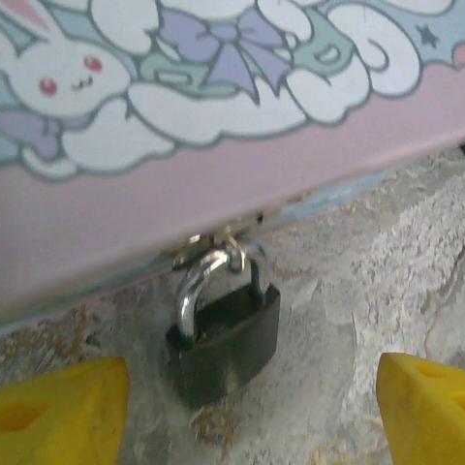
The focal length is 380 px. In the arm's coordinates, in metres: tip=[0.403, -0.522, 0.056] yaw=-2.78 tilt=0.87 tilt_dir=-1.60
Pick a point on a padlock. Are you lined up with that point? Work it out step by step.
Padlock: pixel (220, 344)
Where the gripper would land if lowered straight down: (233, 375)
Offset right in the picture ≈ -0.006 m
Offset up in the picture ≈ 0.008 m
Picture right, in the arm's axes = (cos(yaw), sin(yaw)) = (cos(-2.78), sin(-2.78)) = (-0.935, -0.354)
Picture up, in the arm's axes = (-sin(yaw), cos(yaw)) = (0.354, -0.935)
Move = offset right * picture right + offset up * picture up = -0.006 * (-0.935, -0.354) + 0.008 * (0.354, -0.935) = (0.008, -0.005) m
Target = tip + move = (0.403, -0.522) + (0.008, -0.005) = (0.411, -0.527) m
Distance to move = sqrt(0.008^2 + (-0.005)^2) = 0.009 m
Lined up (within 0.02 m)? 0.009 < 0.02, so yes
